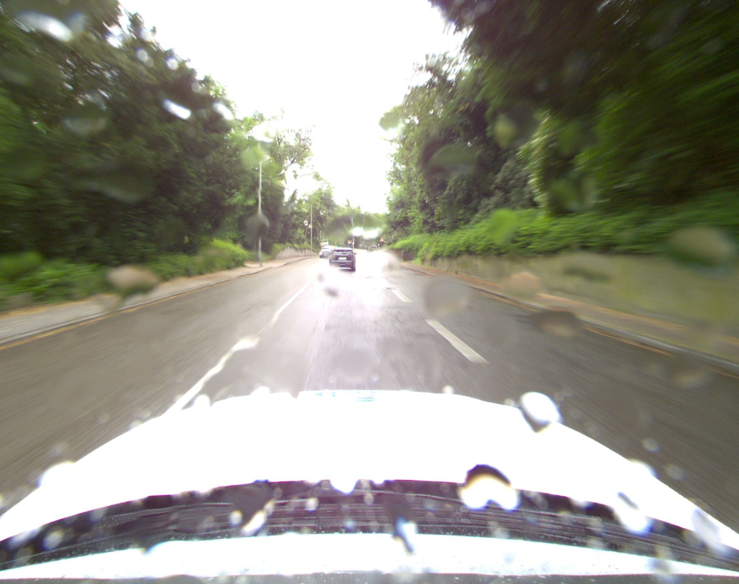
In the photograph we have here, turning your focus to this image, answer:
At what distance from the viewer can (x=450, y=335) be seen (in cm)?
711

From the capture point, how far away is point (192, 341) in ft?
22.2

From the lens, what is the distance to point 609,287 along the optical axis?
9557 millimetres

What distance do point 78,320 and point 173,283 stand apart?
8666 millimetres

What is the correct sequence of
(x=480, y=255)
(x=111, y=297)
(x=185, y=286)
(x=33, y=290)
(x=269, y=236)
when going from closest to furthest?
(x=33, y=290), (x=111, y=297), (x=185, y=286), (x=480, y=255), (x=269, y=236)

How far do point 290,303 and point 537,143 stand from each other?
27.5 ft

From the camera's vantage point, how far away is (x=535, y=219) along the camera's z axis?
46.7 feet

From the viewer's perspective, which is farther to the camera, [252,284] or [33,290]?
[252,284]

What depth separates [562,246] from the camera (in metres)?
11.4

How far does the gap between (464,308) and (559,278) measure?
354 centimetres

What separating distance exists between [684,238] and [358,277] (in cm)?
1498

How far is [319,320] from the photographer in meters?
8.48

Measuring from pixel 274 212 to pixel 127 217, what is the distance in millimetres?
27915

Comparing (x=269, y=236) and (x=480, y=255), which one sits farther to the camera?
(x=269, y=236)

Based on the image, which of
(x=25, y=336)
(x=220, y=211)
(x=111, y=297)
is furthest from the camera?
(x=220, y=211)

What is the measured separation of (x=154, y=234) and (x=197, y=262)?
619 cm

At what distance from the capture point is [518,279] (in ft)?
47.0

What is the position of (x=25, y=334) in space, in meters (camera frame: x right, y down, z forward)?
(-6.61, 0.81, 7.09)

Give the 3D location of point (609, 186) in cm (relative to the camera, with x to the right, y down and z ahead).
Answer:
(568, -252, 945)

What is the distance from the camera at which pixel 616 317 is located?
8.46 meters

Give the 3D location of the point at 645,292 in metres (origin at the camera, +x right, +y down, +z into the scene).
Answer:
(5.63, -0.04, 8.46)

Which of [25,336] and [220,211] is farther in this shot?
[220,211]

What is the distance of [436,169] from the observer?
24.4 meters
